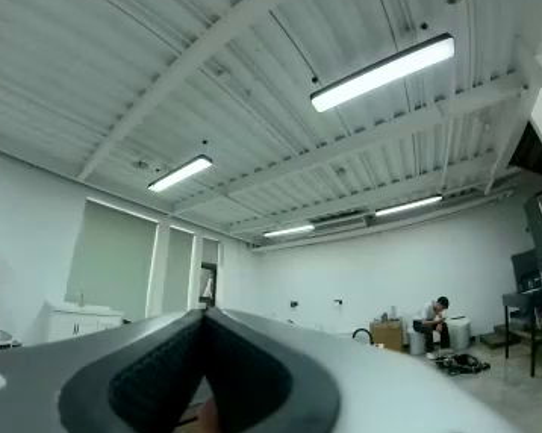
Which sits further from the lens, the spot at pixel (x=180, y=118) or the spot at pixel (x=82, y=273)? The spot at pixel (x=82, y=273).
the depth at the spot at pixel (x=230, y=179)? 11.0 feet.
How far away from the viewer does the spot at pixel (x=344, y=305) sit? 16.4 feet.
